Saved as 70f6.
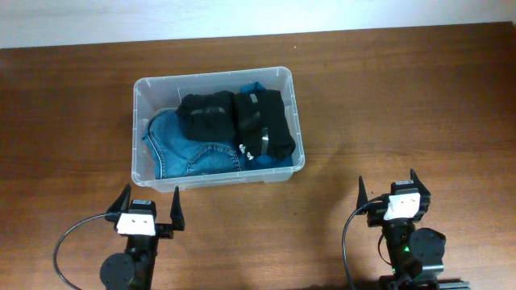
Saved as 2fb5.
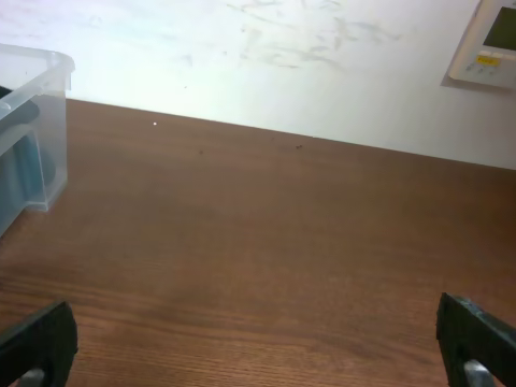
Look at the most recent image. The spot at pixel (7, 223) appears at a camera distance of 30.6 centimeters.
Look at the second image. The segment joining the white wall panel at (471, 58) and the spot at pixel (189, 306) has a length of 54.4 centimeters.
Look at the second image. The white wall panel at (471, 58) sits 53.9 centimeters from the camera.
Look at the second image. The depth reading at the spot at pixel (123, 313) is 26.8 centimeters.
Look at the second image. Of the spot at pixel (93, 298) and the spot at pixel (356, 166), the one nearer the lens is the spot at pixel (93, 298).
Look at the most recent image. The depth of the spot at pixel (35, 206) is 33.9 centimeters.
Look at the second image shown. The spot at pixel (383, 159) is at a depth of 60.9 centimeters.
